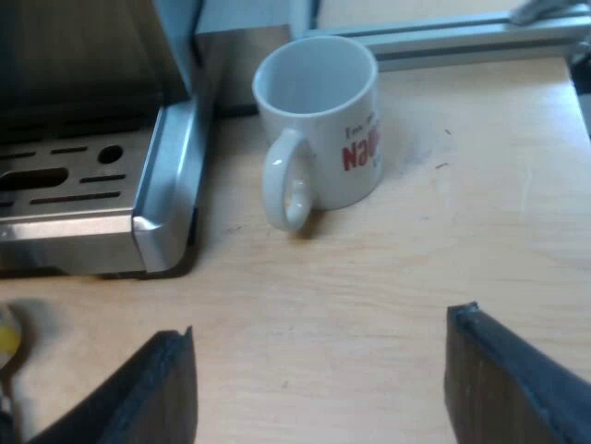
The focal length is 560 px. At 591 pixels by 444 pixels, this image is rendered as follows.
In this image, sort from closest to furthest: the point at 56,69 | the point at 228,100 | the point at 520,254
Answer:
the point at 520,254 → the point at 56,69 → the point at 228,100

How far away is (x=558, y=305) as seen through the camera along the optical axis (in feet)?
1.134

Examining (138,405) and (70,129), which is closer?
(138,405)

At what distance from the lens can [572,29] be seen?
46.0 centimetres

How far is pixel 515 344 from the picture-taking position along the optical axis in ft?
0.317

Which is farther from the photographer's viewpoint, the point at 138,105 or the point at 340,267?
the point at 138,105

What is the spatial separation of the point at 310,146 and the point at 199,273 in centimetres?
12.2

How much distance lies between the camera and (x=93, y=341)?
382 mm

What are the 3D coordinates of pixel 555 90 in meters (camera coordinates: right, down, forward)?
(0.202, -0.114, 0.457)

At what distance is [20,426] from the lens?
353 millimetres

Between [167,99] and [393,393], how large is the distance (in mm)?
275

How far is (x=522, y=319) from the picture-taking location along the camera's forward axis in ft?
1.128

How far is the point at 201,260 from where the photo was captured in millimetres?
409

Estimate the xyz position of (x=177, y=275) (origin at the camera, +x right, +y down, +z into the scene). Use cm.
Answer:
(-9.0, 3.1, 40.4)

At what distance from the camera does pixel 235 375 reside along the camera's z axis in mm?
351

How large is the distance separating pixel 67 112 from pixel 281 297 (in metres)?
0.229

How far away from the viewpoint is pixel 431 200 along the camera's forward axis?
0.409 metres

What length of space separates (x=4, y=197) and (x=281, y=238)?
0.643ft

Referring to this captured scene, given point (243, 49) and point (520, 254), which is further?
point (243, 49)

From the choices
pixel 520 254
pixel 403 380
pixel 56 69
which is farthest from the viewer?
pixel 56 69

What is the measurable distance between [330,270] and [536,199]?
0.152 metres

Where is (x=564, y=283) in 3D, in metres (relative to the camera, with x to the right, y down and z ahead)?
(0.162, 0.032, 0.354)

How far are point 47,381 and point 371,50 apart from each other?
0.357 metres
